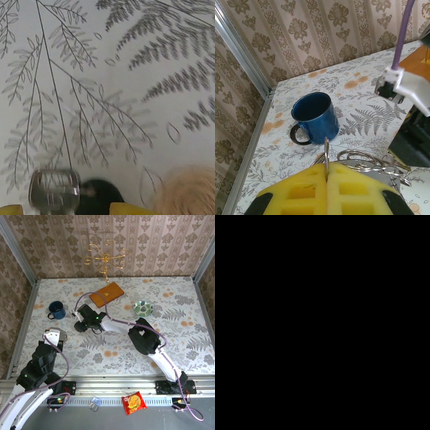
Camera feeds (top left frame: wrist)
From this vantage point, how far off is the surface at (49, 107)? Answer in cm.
13.9 cm
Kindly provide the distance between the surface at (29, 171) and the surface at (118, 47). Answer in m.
0.077 m
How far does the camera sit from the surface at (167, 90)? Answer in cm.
13.9 cm
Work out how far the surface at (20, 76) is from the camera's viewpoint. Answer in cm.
14.5 cm
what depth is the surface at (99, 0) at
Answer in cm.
15.6 cm
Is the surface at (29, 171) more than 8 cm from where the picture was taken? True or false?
true
